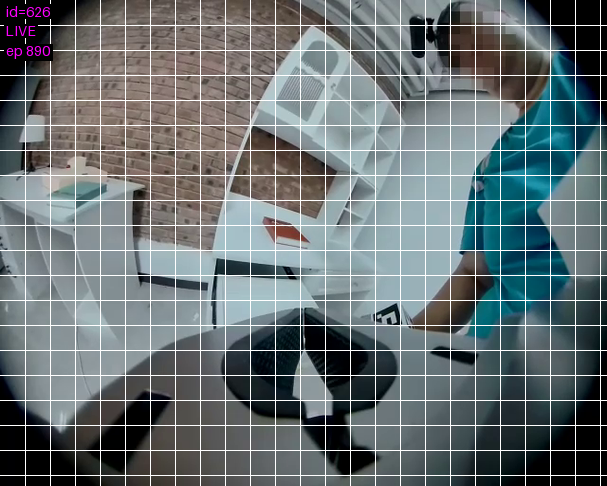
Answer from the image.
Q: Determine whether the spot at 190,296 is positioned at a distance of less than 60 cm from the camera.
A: nope
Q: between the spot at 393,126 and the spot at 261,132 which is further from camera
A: spot at 393,126
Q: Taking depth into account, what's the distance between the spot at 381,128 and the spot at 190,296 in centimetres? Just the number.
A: 214.1
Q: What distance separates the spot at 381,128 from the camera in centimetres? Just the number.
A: 99.5
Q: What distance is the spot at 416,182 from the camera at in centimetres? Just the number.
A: 84.9
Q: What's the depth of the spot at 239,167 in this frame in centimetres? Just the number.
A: 81.5
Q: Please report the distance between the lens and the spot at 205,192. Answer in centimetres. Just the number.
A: 79.2
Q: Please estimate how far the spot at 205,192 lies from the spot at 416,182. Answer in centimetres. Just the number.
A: 145.7
